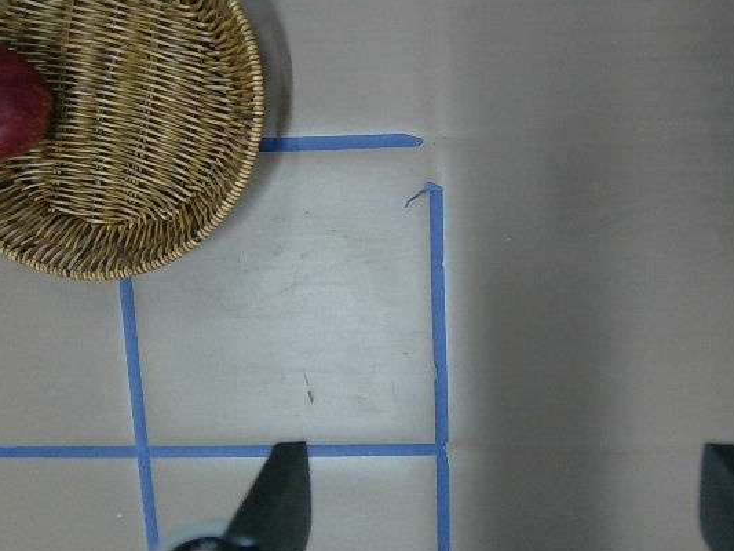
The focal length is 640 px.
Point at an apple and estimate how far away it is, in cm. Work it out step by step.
Pixel: (24, 98)
Opposite edges: (24, 59), (24, 153)
Apparent span = 153 − 59 = 94 px
Actual span ≈ 6.1 cm
Distance from the camera = focal length × actual span ÷ apparent span = 640 × 6.1 ÷ 94 = 41.5 cm
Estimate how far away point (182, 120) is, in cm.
45.7
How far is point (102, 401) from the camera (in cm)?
50.2
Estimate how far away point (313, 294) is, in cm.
48.0
